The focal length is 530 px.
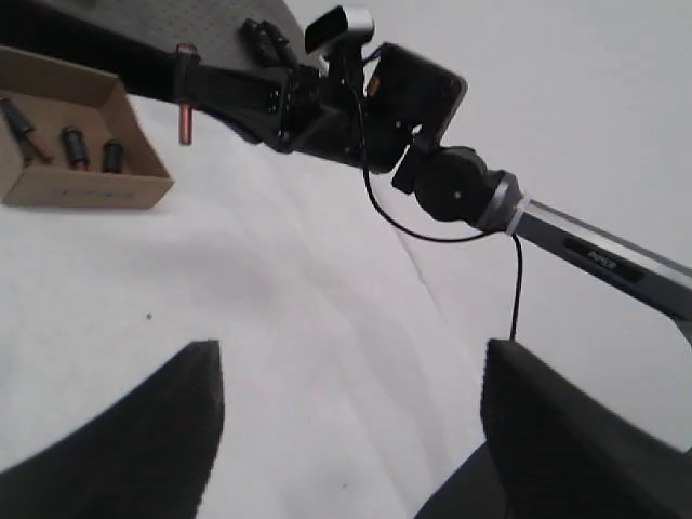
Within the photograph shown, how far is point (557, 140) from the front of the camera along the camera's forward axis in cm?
87.0

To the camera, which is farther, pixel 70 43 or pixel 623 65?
pixel 623 65

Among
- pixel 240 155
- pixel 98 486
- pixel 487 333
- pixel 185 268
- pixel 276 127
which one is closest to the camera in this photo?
pixel 98 486

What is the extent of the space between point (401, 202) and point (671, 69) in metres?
0.48

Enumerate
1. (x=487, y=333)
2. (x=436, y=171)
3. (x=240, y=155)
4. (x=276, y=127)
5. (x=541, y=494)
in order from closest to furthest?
(x=541, y=494) → (x=276, y=127) → (x=436, y=171) → (x=240, y=155) → (x=487, y=333)

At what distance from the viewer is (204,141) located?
29.97 inches

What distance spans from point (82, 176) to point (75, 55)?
10.34 inches

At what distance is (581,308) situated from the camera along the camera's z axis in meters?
0.85

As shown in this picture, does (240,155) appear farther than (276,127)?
Yes

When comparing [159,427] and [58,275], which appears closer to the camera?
[159,427]

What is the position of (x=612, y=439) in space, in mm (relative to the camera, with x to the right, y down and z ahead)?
(38, 29, 77)

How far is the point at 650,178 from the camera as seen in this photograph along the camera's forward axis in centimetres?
79.5

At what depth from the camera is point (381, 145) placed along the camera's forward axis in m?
0.46

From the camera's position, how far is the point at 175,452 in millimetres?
91

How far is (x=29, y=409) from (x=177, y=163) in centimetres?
36.7

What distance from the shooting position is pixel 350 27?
0.38 meters

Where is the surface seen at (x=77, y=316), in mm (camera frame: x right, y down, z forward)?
(-232, 69, 463)

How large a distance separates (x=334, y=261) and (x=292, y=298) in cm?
15.0

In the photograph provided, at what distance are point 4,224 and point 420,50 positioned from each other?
778 millimetres

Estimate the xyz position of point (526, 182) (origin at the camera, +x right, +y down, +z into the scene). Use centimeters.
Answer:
(30.1, -9.1, 90.1)

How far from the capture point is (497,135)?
92.7 cm

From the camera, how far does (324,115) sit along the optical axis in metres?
0.40

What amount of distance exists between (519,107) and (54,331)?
0.76 metres
